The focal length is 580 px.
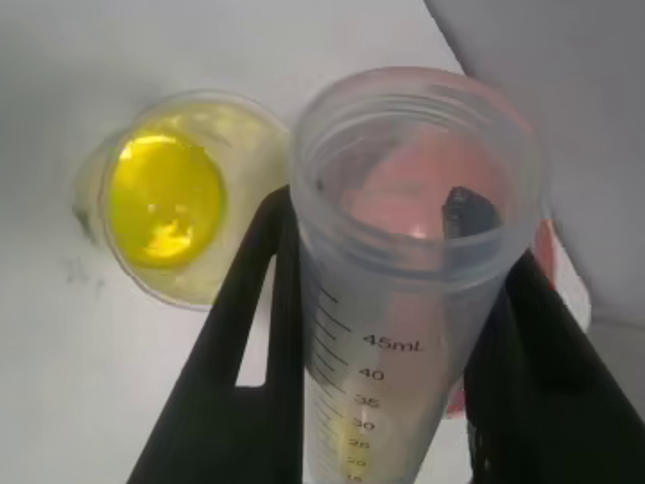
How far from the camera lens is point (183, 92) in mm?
307

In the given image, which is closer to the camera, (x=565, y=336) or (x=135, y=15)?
(x=565, y=336)

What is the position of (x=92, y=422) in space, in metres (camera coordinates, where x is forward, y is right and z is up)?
(0.297, -0.117, -0.091)

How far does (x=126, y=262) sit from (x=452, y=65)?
0.242m

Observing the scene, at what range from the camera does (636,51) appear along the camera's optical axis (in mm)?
288

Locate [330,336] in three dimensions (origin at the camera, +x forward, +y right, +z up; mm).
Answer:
(101, 1, -16)

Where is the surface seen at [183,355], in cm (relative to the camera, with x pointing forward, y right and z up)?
(31.6, -7.5, -6.1)

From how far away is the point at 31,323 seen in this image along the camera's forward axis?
28.1 centimetres

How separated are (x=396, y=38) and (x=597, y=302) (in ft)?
0.861

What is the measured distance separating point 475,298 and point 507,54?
30.1 cm

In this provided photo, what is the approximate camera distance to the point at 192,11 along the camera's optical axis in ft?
1.006

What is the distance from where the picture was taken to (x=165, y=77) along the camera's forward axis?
11.91 inches

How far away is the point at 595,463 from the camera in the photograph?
6.9 centimetres

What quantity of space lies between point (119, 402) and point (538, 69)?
30.1cm

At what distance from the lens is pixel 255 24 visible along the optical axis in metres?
0.322

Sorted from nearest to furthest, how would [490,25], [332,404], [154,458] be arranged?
[154,458] < [332,404] < [490,25]

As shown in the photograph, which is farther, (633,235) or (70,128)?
(633,235)

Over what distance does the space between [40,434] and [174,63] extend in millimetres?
198

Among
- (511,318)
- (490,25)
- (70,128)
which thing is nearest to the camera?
(511,318)

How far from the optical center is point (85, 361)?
294 mm

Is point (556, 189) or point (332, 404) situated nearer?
point (332, 404)

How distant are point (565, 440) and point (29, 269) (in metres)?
0.269

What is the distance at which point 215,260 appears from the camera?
1.046ft
